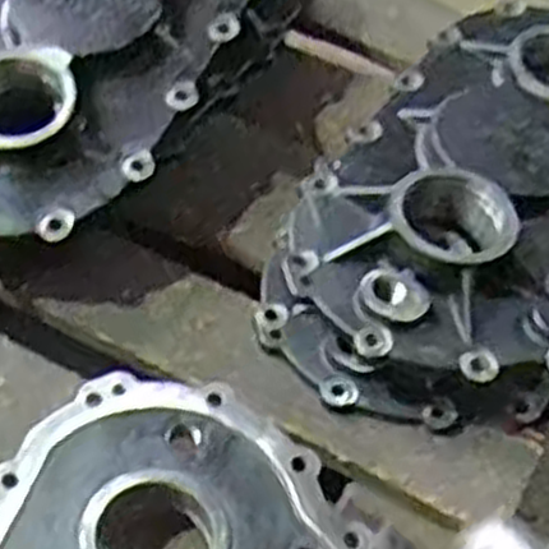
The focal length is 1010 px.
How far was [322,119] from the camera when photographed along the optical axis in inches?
35.16

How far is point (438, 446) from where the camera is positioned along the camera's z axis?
699mm

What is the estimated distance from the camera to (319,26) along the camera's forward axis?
951 mm

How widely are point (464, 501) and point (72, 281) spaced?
31.9cm

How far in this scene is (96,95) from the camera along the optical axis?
749 millimetres

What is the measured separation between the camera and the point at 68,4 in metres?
0.778

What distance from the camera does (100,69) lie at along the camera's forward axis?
2.491ft

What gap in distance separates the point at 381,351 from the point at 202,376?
13.0 centimetres

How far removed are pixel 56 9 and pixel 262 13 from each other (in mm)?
174

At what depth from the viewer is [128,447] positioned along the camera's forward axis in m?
0.626

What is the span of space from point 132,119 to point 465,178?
236 millimetres

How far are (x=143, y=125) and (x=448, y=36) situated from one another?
0.284m

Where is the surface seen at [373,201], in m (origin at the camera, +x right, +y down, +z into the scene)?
(0.068, -0.049, 0.736)

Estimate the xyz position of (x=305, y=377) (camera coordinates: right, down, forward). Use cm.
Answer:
(2.2, 7.3, 72.0)

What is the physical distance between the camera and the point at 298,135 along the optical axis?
89.1cm

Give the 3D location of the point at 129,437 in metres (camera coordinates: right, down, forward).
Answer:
(-0.092, 0.103, 0.630)

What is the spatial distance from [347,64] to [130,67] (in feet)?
0.728

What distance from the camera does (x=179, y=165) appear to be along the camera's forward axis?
2.652 ft
